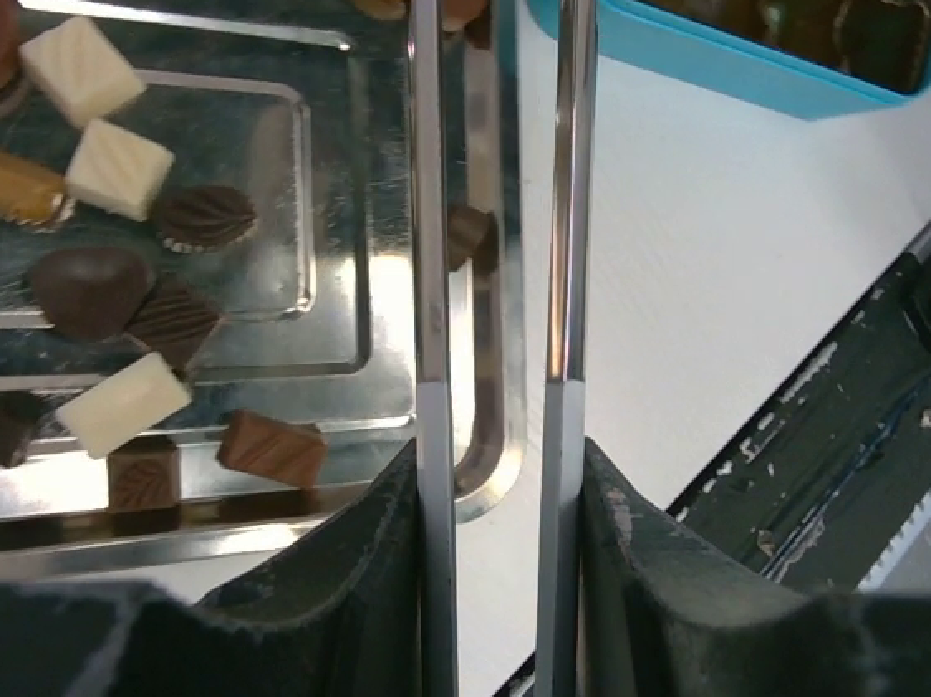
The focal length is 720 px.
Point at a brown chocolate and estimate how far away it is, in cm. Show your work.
Position in the image: (274, 451)
Edges: (223, 436), (321, 462)
Size in pixels = √((321 − 223)² + (462 − 436)²) = 101 px
True size ≈ 3.5 cm
Distance = focal length × true size ÷ size in pixels = 720 × 3.5 ÷ 101 = 25.0 cm
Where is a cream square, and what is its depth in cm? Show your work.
Position in the image: (116, 173)
Edges: (101, 207), (133, 135)
Size in pixels = √((133 − 101)² + (207 − 135)²) = 79 px
True size ≈ 2.6 cm
Distance = focal length × true size ÷ size in pixels = 720 × 2.6 ÷ 79 = 23.7 cm
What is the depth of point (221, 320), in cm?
26.3
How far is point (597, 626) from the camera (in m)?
0.083
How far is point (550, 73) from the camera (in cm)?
31.3
